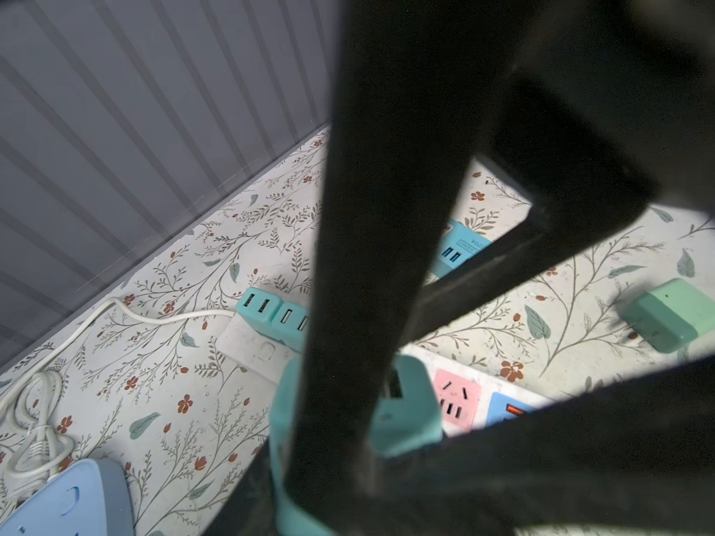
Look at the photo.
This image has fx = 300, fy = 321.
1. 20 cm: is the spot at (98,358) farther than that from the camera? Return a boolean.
true
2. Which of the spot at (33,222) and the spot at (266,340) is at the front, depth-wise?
the spot at (266,340)
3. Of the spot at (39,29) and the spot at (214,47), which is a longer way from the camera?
the spot at (214,47)
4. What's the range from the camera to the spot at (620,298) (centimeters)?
27.4 cm
